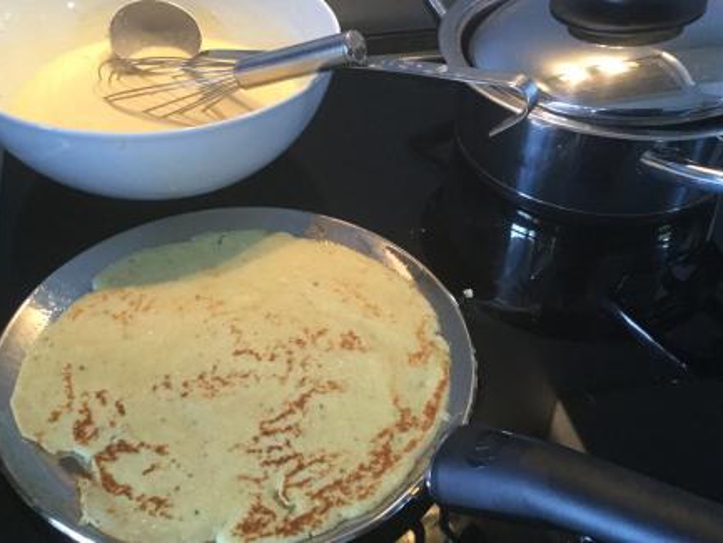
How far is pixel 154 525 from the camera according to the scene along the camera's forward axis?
1.82ft

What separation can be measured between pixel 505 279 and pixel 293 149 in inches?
10.5

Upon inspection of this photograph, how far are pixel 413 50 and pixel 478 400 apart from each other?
1.66 feet

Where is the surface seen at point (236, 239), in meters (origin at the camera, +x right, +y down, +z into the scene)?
(-0.11, -0.03, 0.75)

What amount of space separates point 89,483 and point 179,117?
0.36 meters

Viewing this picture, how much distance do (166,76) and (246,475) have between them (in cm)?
43

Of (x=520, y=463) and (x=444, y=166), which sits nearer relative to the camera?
(x=520, y=463)

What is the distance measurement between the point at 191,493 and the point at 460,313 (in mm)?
252

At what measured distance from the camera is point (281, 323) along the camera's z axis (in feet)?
2.25

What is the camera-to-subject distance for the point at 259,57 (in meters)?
0.74

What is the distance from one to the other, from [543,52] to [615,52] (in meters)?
0.06

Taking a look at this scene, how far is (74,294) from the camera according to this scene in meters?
0.70

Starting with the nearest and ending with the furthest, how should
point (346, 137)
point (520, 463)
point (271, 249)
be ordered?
1. point (520, 463)
2. point (271, 249)
3. point (346, 137)

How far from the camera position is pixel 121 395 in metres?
0.63

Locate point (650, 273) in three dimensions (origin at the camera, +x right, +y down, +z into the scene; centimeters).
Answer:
(25, 0, 76)

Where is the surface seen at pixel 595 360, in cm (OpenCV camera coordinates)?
(18, 7, 69)

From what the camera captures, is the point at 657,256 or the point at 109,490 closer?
the point at 109,490

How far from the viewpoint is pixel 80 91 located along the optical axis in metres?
0.83

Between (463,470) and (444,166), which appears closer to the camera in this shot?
(463,470)

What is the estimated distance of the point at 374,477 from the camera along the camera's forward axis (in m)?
0.58

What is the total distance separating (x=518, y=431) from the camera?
0.63 m

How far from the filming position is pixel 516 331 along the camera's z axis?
707 millimetres

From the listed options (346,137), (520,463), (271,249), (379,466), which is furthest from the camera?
(346,137)
